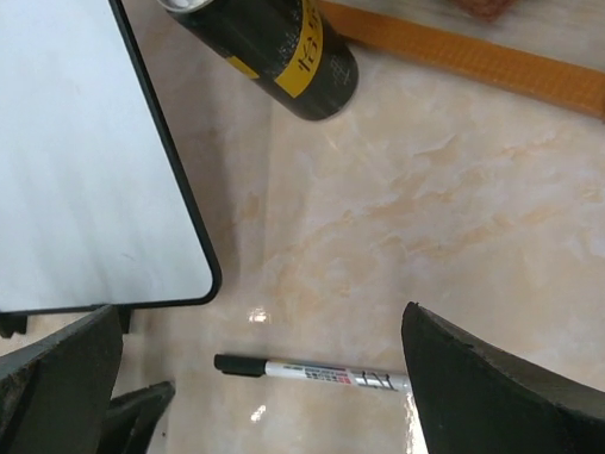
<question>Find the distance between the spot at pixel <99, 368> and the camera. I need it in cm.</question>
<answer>12.3 centimetres</answer>
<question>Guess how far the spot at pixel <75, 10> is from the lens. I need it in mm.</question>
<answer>260 millimetres</answer>
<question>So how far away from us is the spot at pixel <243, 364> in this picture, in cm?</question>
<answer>31.8 centimetres</answer>
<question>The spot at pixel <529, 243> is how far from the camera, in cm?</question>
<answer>26.4 centimetres</answer>
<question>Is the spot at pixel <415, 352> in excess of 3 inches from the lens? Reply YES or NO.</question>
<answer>YES</answer>
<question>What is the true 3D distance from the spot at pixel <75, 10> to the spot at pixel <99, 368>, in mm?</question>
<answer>223 millimetres</answer>
